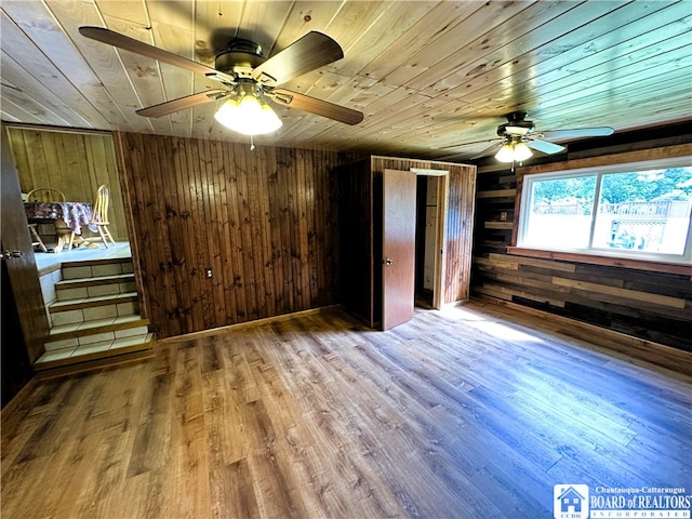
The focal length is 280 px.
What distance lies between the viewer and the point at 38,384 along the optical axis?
2559 millimetres

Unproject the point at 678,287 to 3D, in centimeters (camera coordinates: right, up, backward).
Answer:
(340, -28, -285)

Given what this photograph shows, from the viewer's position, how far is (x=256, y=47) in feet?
4.49

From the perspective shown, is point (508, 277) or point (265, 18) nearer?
point (265, 18)

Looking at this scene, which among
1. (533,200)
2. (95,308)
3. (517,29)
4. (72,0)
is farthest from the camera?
(533,200)

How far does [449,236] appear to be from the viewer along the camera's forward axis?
168 inches

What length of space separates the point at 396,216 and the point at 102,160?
5778 millimetres

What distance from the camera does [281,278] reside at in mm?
4012

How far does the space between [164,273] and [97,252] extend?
5.59ft

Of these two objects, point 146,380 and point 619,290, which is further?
point 619,290

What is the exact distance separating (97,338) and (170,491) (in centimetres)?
224

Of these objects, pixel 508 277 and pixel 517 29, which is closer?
pixel 517 29

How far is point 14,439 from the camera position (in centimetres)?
194

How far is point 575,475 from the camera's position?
1.63m

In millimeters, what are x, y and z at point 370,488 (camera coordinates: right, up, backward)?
(138, -1296, -1579)

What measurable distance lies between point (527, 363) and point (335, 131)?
123 inches

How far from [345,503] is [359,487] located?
120 millimetres

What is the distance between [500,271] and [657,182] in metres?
2.02

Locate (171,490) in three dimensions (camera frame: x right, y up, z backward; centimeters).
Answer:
(-99, -131, -158)

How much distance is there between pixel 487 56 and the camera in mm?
1536

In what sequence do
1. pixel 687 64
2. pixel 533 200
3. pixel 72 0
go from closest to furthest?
pixel 72 0 → pixel 687 64 → pixel 533 200

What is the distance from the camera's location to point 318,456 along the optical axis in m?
1.79

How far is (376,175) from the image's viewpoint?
3547 mm
